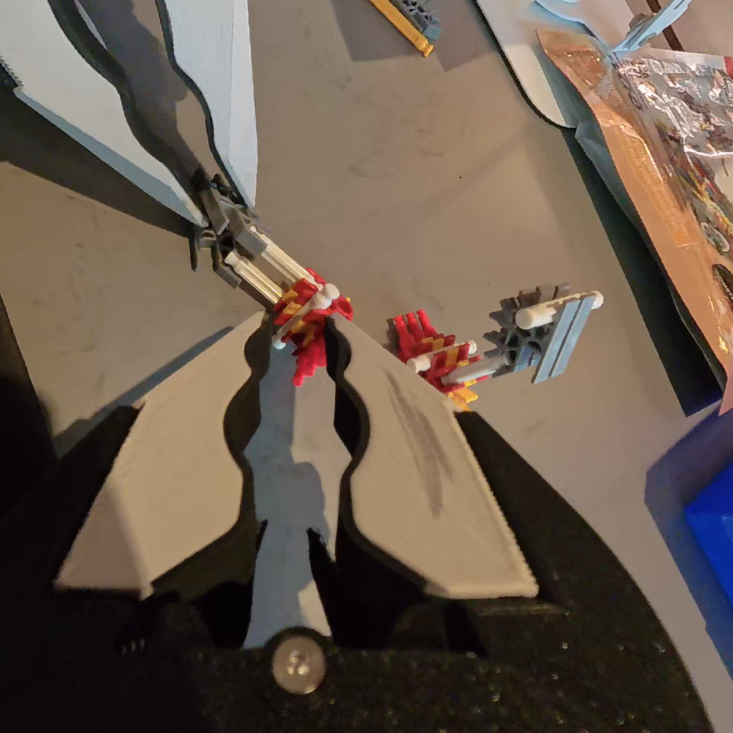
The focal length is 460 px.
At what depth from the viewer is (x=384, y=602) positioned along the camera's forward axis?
0.073m

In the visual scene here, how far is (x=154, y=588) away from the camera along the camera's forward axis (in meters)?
0.059

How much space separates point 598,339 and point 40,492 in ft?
0.877

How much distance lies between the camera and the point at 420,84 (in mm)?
254

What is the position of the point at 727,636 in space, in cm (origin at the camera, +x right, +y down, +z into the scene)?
(17.3, 13.4, 25.6)

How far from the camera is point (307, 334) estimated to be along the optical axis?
0.159 m

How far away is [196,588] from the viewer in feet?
0.208

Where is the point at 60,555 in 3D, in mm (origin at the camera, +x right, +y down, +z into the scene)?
(-44, 27, 61)

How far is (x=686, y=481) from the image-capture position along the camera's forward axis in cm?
27.3

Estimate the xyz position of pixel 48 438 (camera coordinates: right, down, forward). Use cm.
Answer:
(-9.2, 2.1, 12.1)

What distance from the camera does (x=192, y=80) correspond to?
4.80 inches

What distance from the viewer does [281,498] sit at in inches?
6.27

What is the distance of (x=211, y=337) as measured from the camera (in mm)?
161

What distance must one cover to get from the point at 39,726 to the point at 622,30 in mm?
481
